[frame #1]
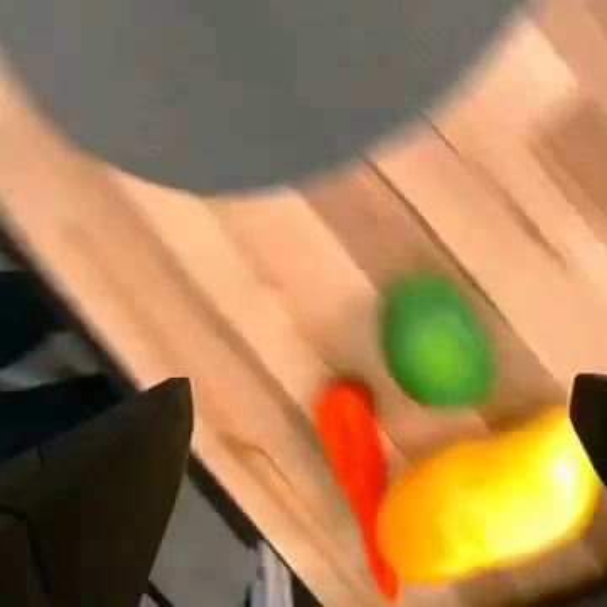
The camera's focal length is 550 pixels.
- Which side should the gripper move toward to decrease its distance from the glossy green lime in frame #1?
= right
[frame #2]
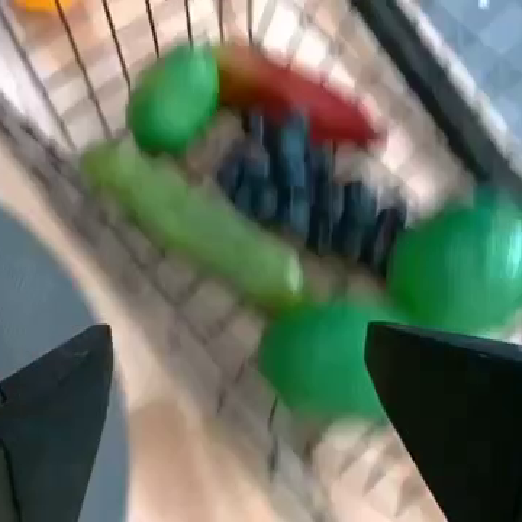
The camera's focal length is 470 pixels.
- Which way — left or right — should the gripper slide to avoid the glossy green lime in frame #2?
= right
